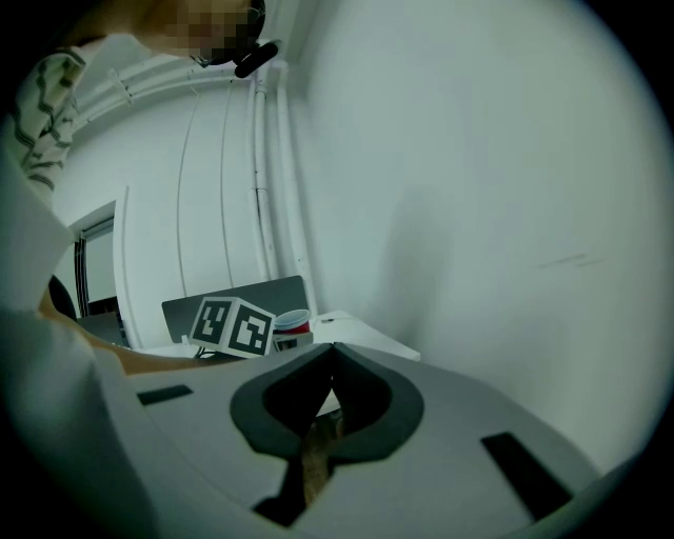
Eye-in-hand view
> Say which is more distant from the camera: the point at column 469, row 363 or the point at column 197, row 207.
the point at column 197, row 207
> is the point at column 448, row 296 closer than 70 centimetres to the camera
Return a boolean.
true
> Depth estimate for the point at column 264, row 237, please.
85.0 centimetres
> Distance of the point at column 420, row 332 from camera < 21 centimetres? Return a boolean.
false
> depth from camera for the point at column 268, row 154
91.5 centimetres
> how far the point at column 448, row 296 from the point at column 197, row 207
129.1 centimetres
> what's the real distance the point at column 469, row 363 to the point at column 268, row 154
146.9 centimetres
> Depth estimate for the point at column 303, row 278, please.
88.0 centimetres
